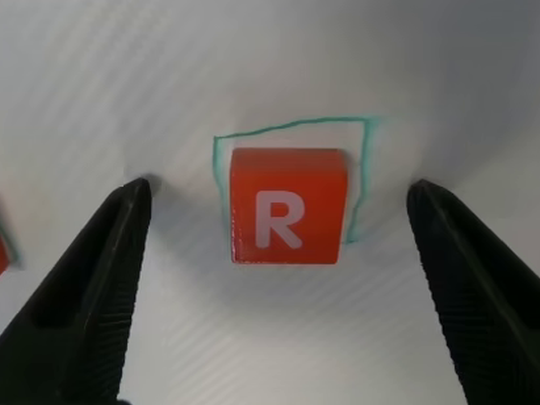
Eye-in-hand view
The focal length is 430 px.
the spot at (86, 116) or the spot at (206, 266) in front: the spot at (86, 116)
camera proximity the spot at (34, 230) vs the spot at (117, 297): the spot at (117, 297)
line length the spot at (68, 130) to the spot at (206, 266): 6 cm
